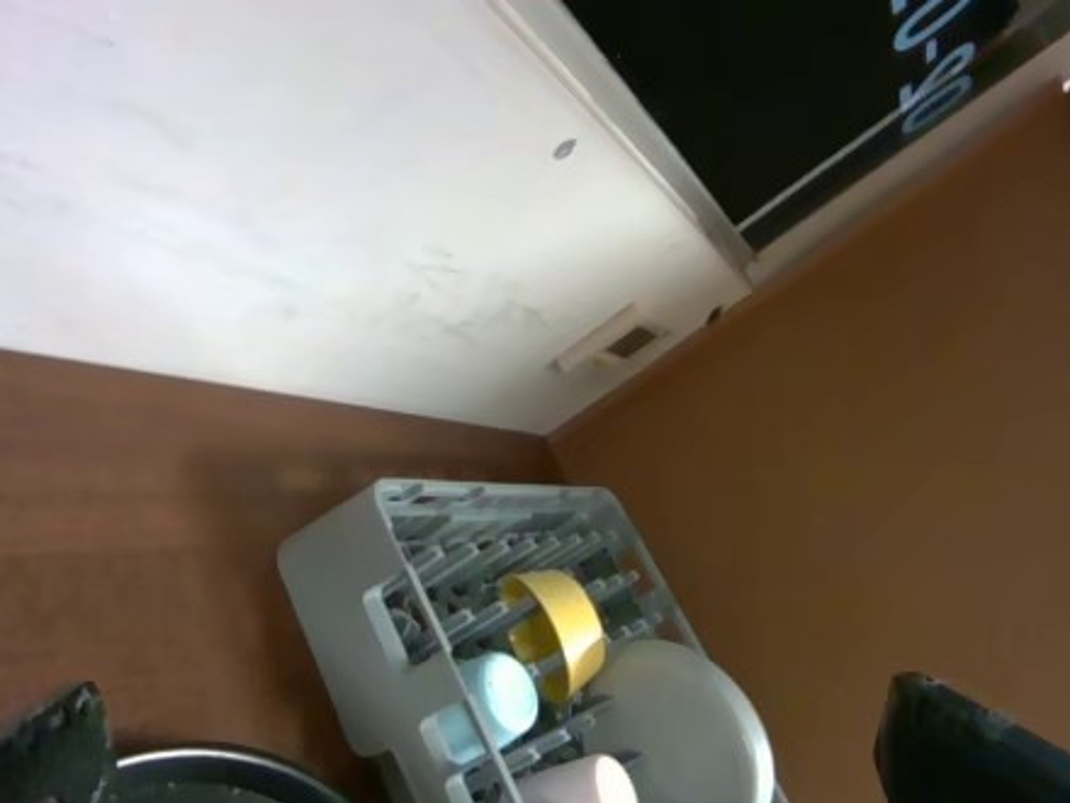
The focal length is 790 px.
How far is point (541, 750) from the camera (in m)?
0.600
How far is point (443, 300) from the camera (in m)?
0.714
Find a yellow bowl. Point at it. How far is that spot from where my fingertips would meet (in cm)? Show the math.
Where the fingertips would meet: at (491, 720), depth ≈ 9.5 cm
Yellow bowl: at (560, 631), depth ≈ 65.2 cm
Forward = object depth - fingertip depth = 65.2 - 9.5 = 55.7 cm
Right of the fingertips ≈ 5.1 cm
Down from the fingertips ≈ 12.3 cm
Straight-line distance = √(forward² + right² + down²) = √(55.7² + 5.1² + 12.3²) = 57.3 cm
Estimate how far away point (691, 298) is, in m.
0.985
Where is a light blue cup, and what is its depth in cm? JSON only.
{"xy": [502, 684], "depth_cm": 54.4}
